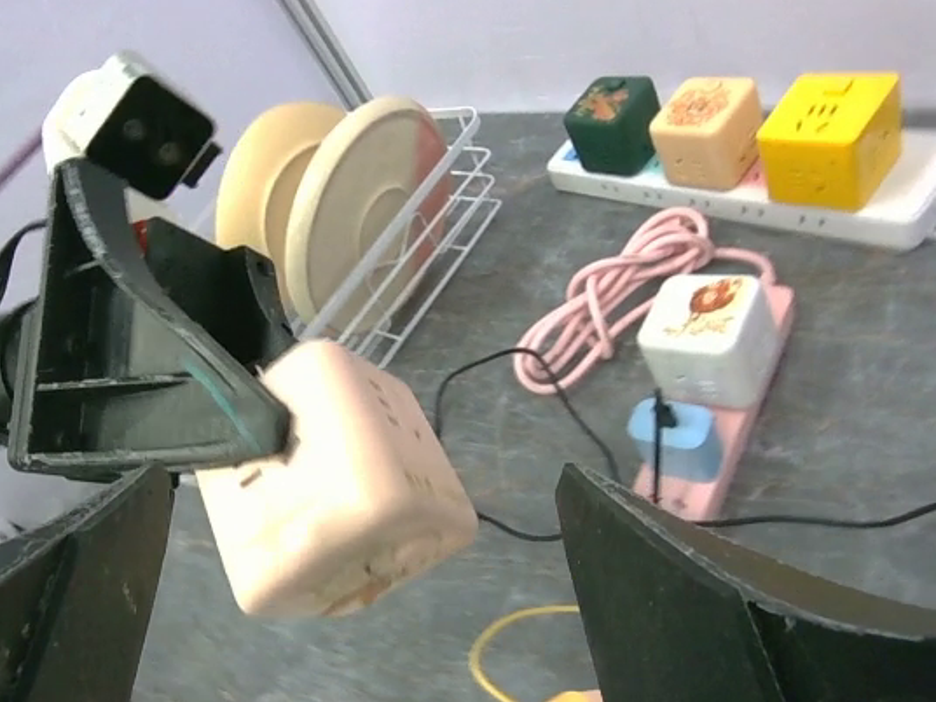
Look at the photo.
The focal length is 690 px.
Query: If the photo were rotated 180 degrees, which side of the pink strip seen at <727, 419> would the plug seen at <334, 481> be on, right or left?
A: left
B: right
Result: B: right
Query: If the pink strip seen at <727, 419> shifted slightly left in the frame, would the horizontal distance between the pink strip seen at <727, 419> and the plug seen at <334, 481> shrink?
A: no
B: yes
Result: B: yes
